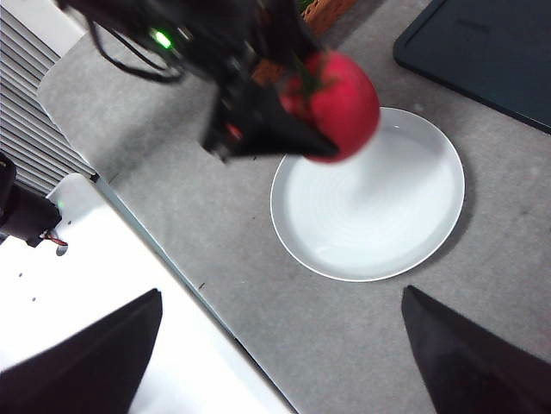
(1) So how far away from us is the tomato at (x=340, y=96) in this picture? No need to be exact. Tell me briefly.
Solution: 270 mm, roughly.
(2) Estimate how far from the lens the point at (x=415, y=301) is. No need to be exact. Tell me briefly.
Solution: About 111 mm from the camera.
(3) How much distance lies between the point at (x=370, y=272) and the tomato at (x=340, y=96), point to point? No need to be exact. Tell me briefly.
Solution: Approximately 165 mm.
